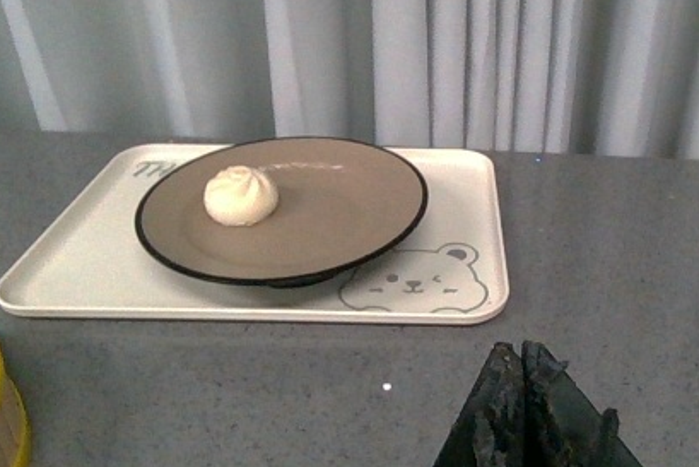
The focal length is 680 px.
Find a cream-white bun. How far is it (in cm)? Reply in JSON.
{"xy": [238, 195], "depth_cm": 53.6}
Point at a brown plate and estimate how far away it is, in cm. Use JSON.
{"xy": [352, 199], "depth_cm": 59.0}
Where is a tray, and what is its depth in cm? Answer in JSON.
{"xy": [88, 267], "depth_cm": 53.3}
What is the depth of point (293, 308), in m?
0.49
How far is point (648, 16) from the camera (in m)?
0.65
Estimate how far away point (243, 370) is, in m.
0.44
